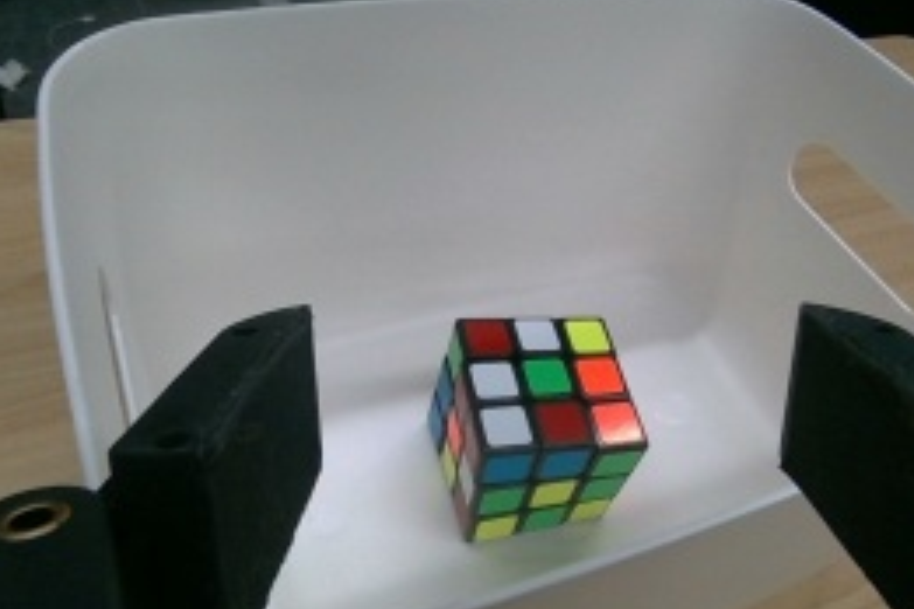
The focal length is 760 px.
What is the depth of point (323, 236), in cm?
28.4
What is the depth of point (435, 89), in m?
0.261
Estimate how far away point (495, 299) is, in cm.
34.5
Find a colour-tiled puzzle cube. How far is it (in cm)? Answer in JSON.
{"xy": [534, 418], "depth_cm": 24.4}
